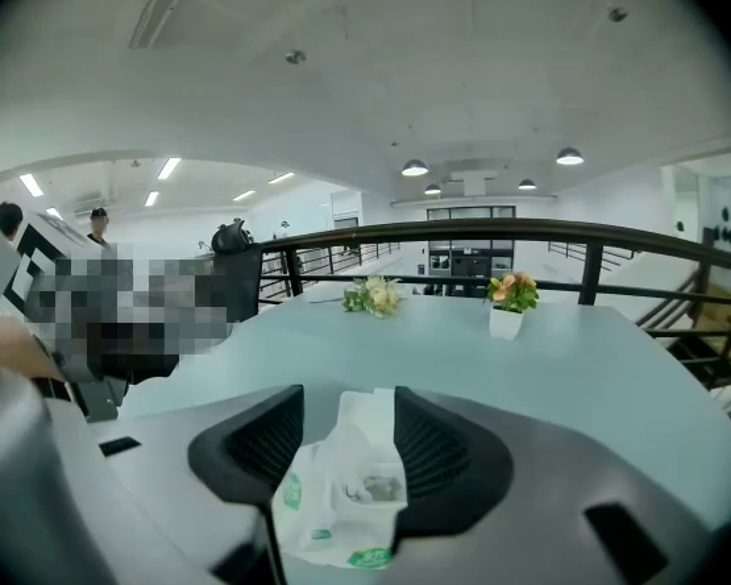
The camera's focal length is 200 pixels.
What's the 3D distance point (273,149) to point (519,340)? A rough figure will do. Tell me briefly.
About 3255 millimeters.

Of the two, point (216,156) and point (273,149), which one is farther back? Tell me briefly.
Point (273,149), by depth.

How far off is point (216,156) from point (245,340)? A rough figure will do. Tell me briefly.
Roughly 2509 millimeters in a straight line.

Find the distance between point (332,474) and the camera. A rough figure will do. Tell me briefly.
Somewhere near 129 millimeters.

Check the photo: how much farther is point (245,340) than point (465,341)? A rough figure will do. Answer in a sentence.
The gap is 69 millimeters.

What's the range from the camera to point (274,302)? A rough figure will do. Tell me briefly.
1273 millimeters or so.

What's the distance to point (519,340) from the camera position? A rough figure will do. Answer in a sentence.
It's 361 millimeters away.

